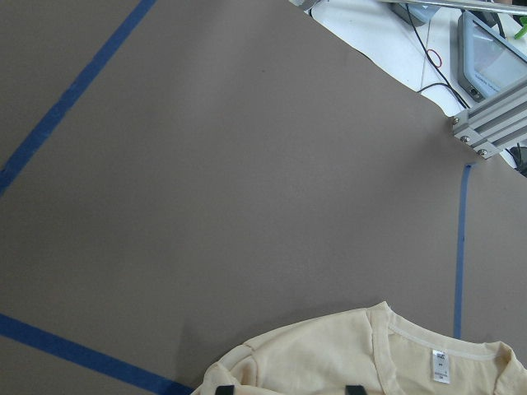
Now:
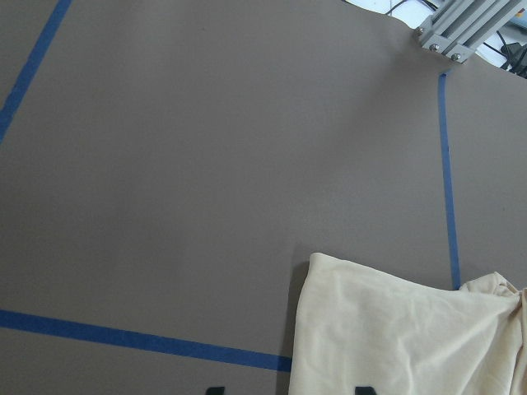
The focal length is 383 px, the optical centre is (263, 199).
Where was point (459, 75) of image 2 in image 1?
[482, 169]
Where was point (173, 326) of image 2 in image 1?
[180, 368]
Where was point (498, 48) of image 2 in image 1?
[509, 149]
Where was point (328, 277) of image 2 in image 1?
[338, 346]
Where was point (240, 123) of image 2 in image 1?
[280, 171]
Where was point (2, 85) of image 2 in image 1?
[62, 80]
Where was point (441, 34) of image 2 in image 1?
[475, 129]
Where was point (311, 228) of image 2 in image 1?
[330, 291]
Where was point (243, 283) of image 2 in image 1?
[256, 336]
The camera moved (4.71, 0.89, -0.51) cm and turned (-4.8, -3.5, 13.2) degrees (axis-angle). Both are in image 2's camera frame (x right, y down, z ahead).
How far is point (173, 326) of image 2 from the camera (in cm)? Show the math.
Match in image 1: (180, 368)
Lens distortion: small
Corrected for the turn = (180, 368) rotated by (4.8, 3.5, -13.2) degrees = (242, 341)
Shift in x = 242 - 173 = 69 px
Pixels from centre = 242 - 263 = -21 px
Depth = (focal length * move right - pixels from centre * move ahead) / shift = (383 * 4.71 - (-21) * (-0.51)) / 69 = (1803.93 - 10.71) / 69 = 1793.22 / 69 = 26.0 cm
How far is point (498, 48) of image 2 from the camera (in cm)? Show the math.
Match in image 1: (509, 149)
Lens distortion: small
Corrected for the turn = (509, 149) rotated by (4.8, 3.5, -13.2) degrees = (526, 52)
Shift in x = 526 - 498 = 28 px
Pixels from centre = 526 - 263 = 263 px
Depth = (focal length * move right - pixels from centre * move ahead) / shift = (383 * 4.71 - 263 * (-0.51)) / 28 = (1803.93 - (-134.13)) / 28 = 1938.06 / 28 = 69.2 cm
